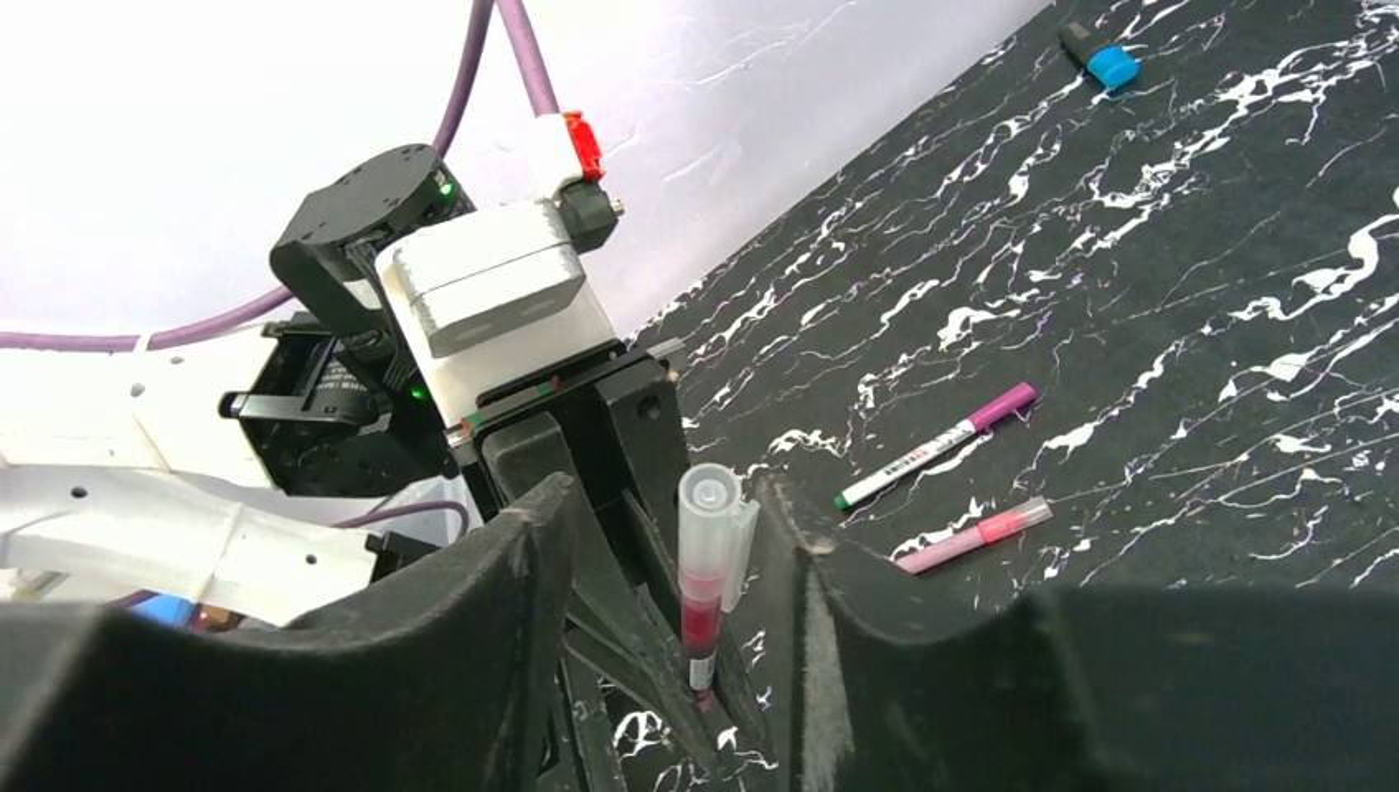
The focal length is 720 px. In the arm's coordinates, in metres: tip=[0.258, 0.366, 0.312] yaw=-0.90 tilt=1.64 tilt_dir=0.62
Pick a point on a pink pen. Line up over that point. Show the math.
Pink pen: pixel (974, 533)
Where the gripper would land: below the image
Offset right in the image ≈ 0.027 m
Offset up in the image ≈ 0.140 m
Image right, in the arm's axes = (cos(yaw), sin(yaw)) = (cos(-0.90), sin(-0.90)) = (0.622, -0.783)
Image up, in the arm's axes = (-sin(yaw), cos(yaw)) = (0.783, 0.622)
Move = offset right × image right + offset up × image up = 0.027 × (0.622, -0.783) + 0.140 × (0.783, 0.622) = (0.126, 0.066) m
Target = tip + move = (0.258, 0.366) + (0.126, 0.066) = (0.384, 0.432) m
Distance to move = √(0.126² + 0.066²) = 0.142 m
Lined up before the move (within 0.02 m)? 0.142 ≥ 0.02, so no
